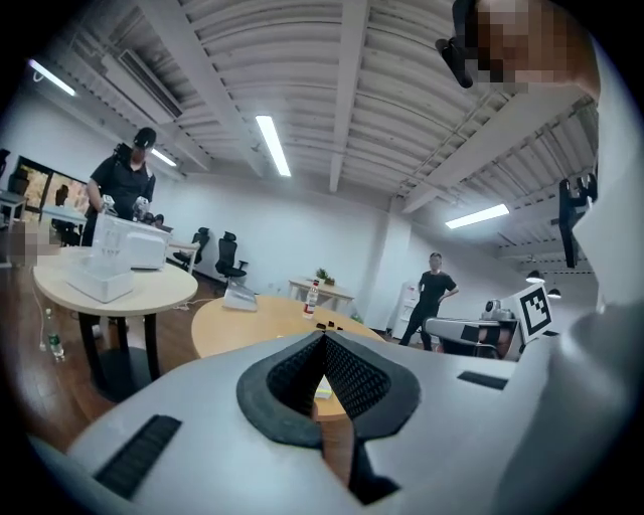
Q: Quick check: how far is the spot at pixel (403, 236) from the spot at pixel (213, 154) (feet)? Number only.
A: 16.2
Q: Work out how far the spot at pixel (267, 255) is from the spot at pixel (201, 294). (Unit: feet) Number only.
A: 4.8
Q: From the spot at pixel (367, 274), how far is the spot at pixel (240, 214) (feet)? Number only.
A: 10.2
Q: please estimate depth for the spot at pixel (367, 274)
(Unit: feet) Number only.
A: 10.3
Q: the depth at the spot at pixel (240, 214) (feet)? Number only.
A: 10.4
